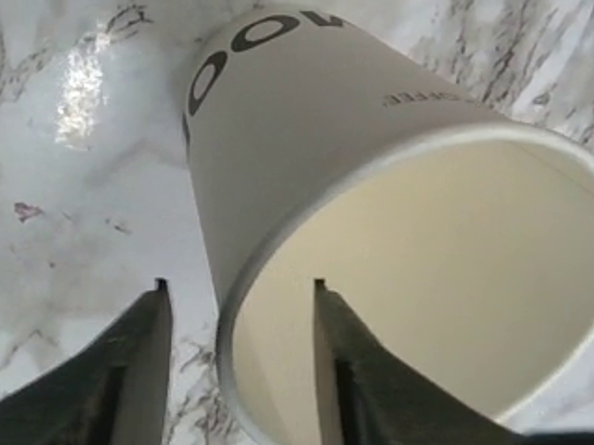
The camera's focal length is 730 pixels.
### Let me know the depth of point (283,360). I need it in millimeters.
I'd say 175 mm.

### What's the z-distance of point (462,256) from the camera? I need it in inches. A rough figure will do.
About 8 in.

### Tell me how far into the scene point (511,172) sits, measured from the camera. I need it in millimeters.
The camera is 176 mm from point (511,172).

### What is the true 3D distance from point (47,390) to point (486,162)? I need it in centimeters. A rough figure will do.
~13 cm

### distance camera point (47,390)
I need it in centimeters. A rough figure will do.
I'd estimate 9 cm.

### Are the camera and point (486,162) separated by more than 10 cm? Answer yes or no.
Yes

